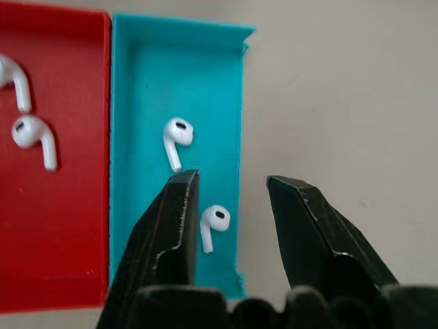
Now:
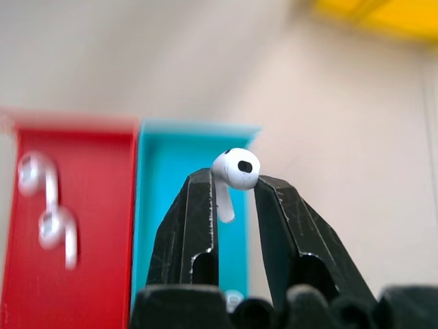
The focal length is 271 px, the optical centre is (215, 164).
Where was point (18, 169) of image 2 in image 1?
[13, 70]
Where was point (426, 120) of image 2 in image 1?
out of view
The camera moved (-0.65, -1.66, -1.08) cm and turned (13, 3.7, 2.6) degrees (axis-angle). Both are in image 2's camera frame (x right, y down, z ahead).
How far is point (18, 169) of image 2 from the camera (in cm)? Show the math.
In image 1: (13, 70)
Lens distortion: small
Without the rotation = (13, 70) rotated by (-13, -3.7, -2.6) degrees = (-8, 141)
Parallax in y = 141 - 169 = -28 px
Pixels from centre = 141 - 164 = -23 px
Depth = (focal length * move down - pixels from centre * move ahead) / parallax = (271 * (-1.66) - (-23) * (-1.08)) / (-28) = (-449.86 - 24.84) / (-28) = -474.7 / (-28) = 17.0 cm
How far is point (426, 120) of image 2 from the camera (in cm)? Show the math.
In image 1: out of view, so can't triangulate
Depth by eye ~ 23.7 cm
